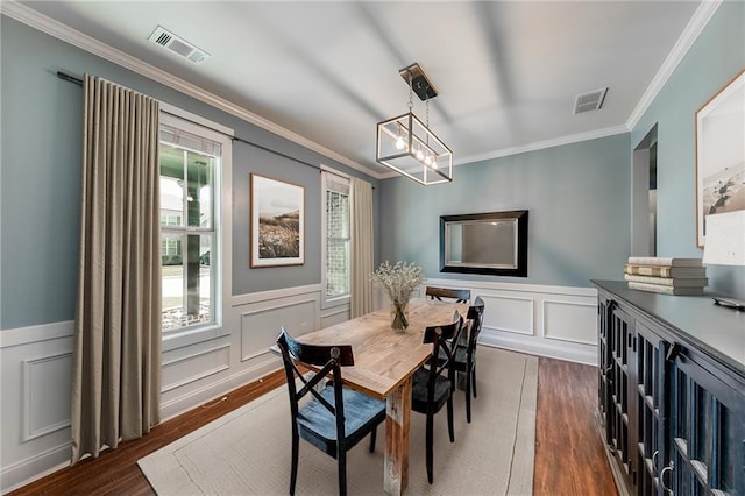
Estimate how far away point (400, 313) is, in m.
2.236
